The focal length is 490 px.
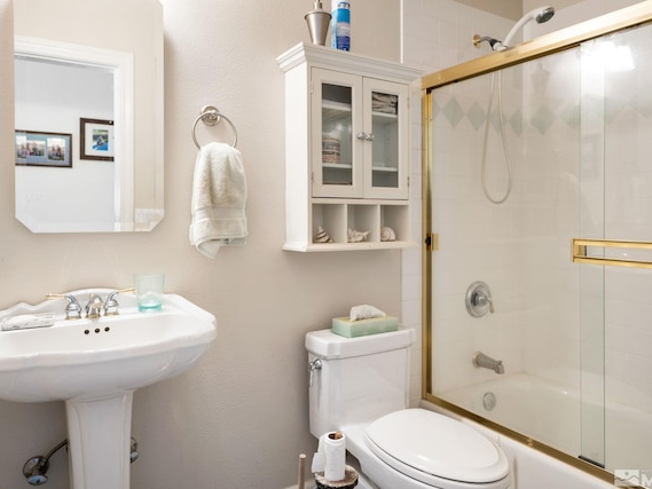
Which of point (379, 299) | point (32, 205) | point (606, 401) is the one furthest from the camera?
point (379, 299)

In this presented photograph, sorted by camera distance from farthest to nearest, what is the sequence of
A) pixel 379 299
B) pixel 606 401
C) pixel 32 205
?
pixel 379 299 → pixel 606 401 → pixel 32 205

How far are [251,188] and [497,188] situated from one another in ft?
3.55

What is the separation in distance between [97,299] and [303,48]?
107cm

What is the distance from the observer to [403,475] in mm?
1459

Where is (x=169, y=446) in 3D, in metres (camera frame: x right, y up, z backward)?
(-0.54, -0.69, -1.68)

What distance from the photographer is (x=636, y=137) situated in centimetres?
166

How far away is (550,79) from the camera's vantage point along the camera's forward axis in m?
1.87

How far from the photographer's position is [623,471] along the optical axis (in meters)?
1.62

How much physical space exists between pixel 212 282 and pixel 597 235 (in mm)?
1365

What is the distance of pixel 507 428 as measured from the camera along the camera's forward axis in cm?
197

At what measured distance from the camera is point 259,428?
186cm

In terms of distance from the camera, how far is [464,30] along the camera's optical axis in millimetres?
2409

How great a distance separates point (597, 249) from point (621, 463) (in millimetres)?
717

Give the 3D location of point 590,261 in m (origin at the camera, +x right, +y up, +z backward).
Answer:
(0.94, -0.06, -1.76)

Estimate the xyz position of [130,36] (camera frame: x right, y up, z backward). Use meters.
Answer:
(-0.63, 0.67, -1.58)

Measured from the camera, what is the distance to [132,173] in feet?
5.19

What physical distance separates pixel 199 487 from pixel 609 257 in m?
1.64

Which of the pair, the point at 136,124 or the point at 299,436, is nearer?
the point at 136,124

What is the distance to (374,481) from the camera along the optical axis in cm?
164

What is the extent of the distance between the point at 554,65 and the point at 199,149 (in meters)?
1.33

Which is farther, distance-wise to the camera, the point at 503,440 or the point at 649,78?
the point at 503,440

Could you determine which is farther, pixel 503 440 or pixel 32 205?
pixel 503 440
